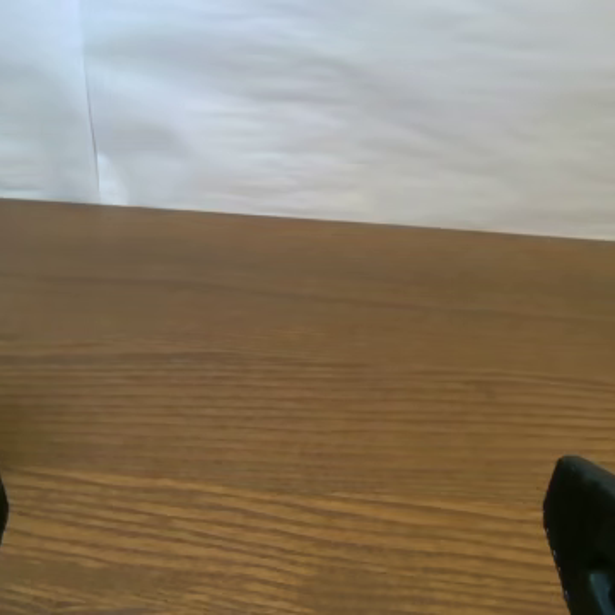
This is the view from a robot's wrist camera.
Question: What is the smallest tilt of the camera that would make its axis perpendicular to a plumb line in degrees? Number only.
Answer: 32

